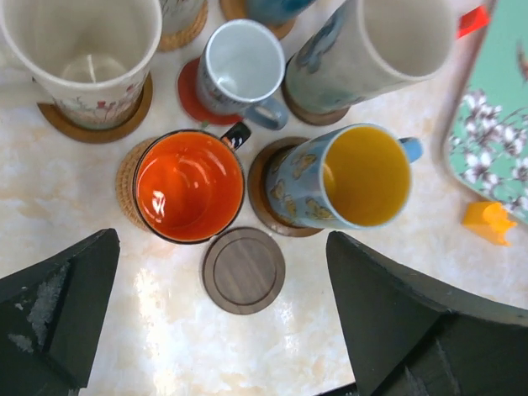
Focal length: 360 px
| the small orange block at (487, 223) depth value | 43.4 cm. |
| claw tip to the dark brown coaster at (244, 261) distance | 23.4 cm. |
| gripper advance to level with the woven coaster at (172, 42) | 27.8 cm. |
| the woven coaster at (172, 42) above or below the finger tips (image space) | Above. |
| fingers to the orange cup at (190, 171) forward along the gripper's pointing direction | 16.8 cm. |
